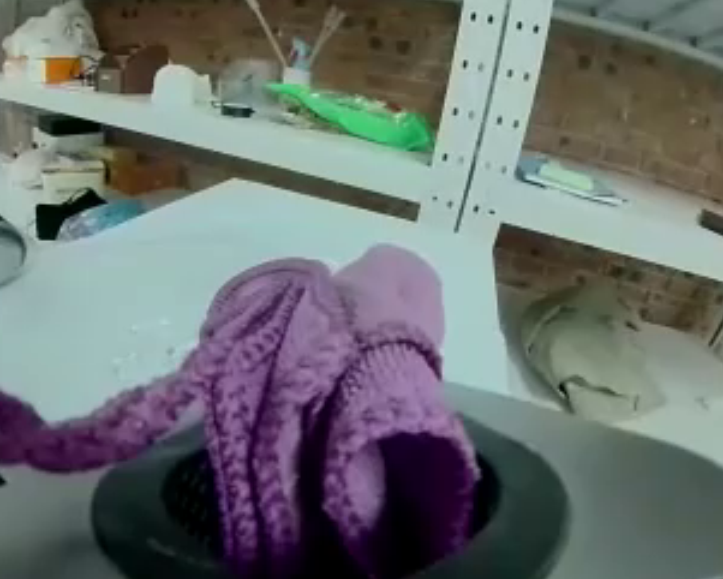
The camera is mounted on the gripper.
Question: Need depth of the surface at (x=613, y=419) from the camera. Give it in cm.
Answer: 68.5 centimetres

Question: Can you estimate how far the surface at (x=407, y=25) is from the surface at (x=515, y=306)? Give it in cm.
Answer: 88.8 centimetres

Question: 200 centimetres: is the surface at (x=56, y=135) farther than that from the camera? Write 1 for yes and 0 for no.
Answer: 0

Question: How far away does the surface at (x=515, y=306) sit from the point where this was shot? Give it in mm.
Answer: 1013 millimetres

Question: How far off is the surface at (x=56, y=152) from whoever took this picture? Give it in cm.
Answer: 112.7 centimetres

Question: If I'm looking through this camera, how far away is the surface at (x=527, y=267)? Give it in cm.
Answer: 117.3 centimetres

